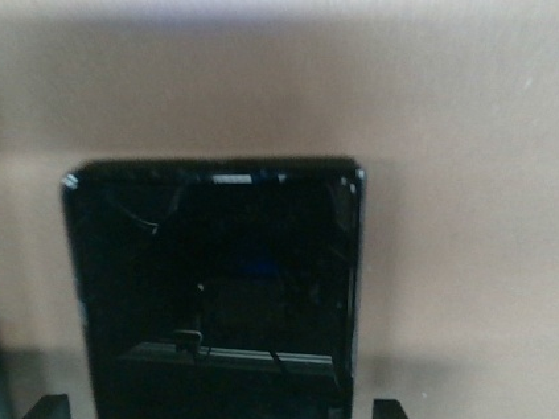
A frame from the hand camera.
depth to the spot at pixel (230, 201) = 11.5 centimetres
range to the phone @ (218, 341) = 12.8 centimetres
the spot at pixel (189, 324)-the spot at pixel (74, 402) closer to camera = the spot at pixel (189, 324)
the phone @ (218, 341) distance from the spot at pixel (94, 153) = 5.6 centimetres
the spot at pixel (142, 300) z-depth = 12.4 centimetres
